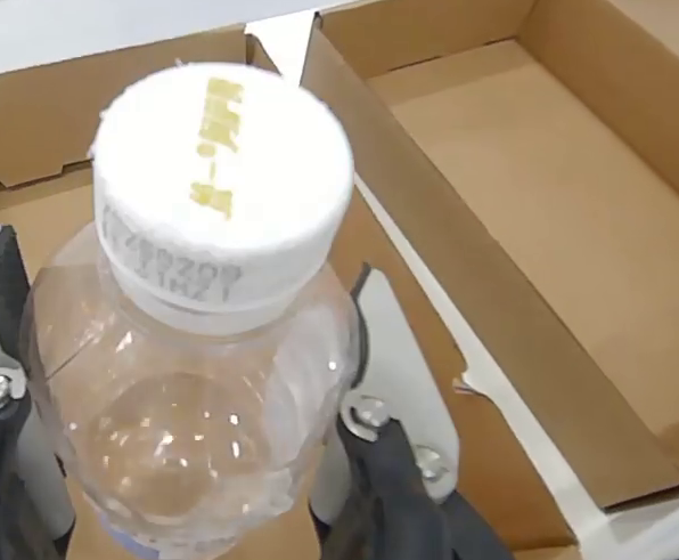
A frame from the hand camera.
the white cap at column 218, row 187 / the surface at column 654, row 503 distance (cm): 27.8
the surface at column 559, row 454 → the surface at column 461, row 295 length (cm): 9.5
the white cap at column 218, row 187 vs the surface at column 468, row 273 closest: white cap at column 218, row 187
